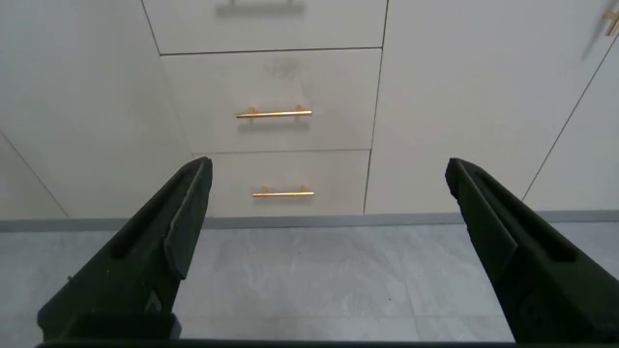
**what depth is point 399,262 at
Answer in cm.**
84.2 cm.

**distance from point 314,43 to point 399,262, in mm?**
601 mm.

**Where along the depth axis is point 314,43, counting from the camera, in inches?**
21.3 in.

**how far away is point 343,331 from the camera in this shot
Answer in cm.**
73.0 cm.

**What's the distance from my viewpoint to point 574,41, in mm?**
533 mm.

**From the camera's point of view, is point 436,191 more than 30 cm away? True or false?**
True.

